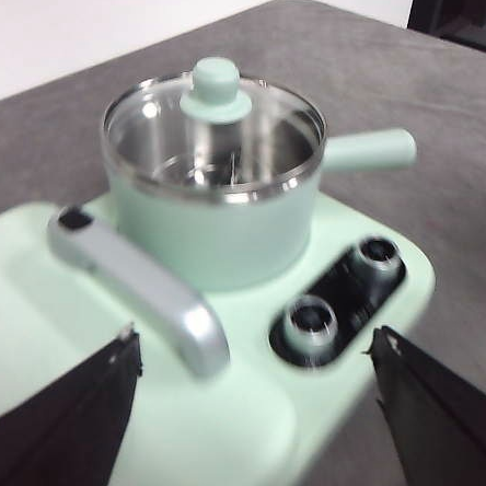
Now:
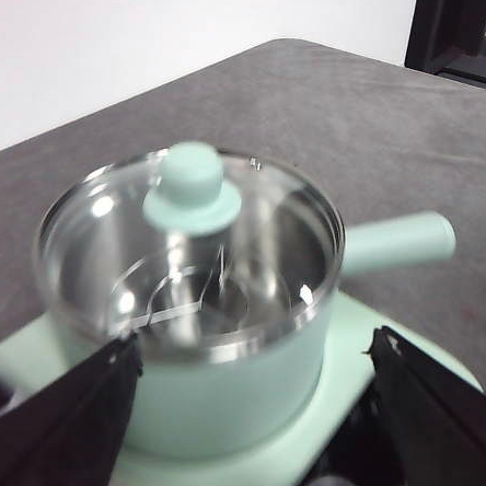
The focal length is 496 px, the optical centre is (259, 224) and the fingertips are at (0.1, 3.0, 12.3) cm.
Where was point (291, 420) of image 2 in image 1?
[283, 272]
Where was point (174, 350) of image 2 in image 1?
[200, 194]
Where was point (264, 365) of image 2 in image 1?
[262, 211]
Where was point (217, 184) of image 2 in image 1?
[234, 88]
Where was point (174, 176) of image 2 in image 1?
[204, 78]
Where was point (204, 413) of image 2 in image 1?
[219, 247]
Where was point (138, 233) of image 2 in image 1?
[173, 136]
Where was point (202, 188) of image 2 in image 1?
[224, 89]
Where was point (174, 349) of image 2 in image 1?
[199, 193]
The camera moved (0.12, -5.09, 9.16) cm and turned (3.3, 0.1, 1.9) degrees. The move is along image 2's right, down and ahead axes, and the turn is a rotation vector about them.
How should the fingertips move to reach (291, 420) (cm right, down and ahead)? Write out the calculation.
Same point in image 1: (283, 272)
Lens distortion: small
Without the rotation = (283, 272) rotated by (-3.3, -0.1, -1.9) degrees = (284, 300)
Disparity in y = 300 - 420 = -120 px
Pixels from centre = 300 - 224 = 76 px
Depth = (focal length × move down - pixels from centre × move ahead) / disparity = (496 × (-5.09) - 76 × 9.16) / (-120) = (-2524.64 - 696.16) / (-120) = -3220.8 / (-120) = 26.8 cm
Right of the camera = (x - centre x) × depth / focal length = (291 - 259) × 26.8 / 496 = 1.7 cm
Down from the camera = (y - centre y) × depth / focal length = (420 - 224) × 26.8 / 496 = 10.6 cm
From the fingertips = (right, down, depth) - fingertips = (1.7, 10.6, 26.8) - (0.1, 3.0, 12.3) = (1.6, 7.6, 14.5) cm
Would closing now pinch that exact spot? no
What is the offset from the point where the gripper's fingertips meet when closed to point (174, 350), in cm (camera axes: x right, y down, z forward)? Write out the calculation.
Same point in image 1: (200, 194)
Lens distortion: small
Without the rotation = (200, 194) rotated by (-3.3, -0.1, -1.9) degrees = (199, 225)
Disparity in y = 225 - 350 = -125 px
Pixels from centre = 225 - 224 = 1 px
Depth = (focal length × move down - pixels from centre × move ahead) / disparity = (496 × (-5.09) - 1 × 9.16) / (-125) = (-2524.64 - 9.16) / (-125) = -2533.8 / (-125) = 20.3 cm
Right of the camera = (x - centre x) × depth / focal length = (174 - 259) × 20.3 / 496 = -3.5 cm
Down from the camera = (y - centre y) × depth / focal length = (350 - 224) × 20.3 / 496 = 5.2 cm
From the fingertips = (right, down, depth) - fingertips = (-3.5, 5.2, 20.3) - (0.1, 3.0, 12.3) = (-3.6, 2.2, 8.0) cm
Would closing now pinch that exact spot? no
